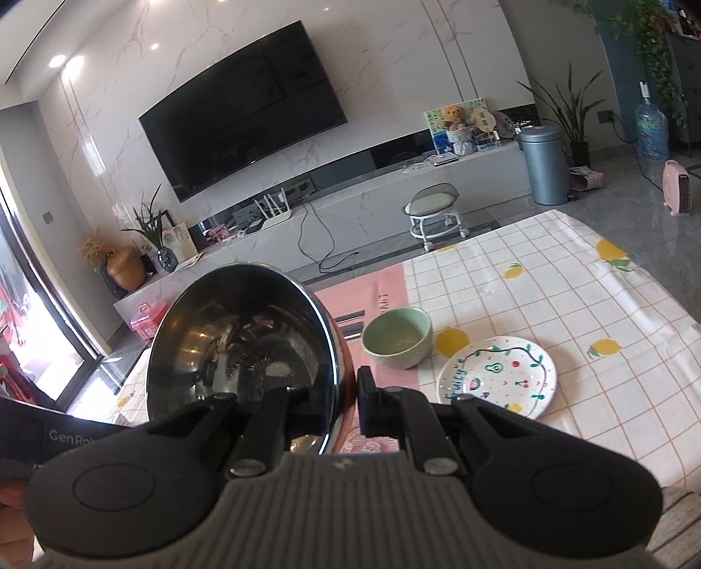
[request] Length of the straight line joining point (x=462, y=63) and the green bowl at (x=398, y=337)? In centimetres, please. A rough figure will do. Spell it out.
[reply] one hundred eighty-three centimetres
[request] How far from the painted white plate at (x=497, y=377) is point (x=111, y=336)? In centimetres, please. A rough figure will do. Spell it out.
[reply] two hundred ninety-four centimetres
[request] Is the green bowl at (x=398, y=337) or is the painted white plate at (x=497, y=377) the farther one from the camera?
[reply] the green bowl
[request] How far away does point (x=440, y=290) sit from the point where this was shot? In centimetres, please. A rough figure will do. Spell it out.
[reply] fifty-five centimetres
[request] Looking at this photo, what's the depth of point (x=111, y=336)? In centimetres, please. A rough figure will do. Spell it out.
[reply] two hundred twenty-nine centimetres
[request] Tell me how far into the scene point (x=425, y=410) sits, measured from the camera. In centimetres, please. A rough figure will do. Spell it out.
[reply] eight centimetres
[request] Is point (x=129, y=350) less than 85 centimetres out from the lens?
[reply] no
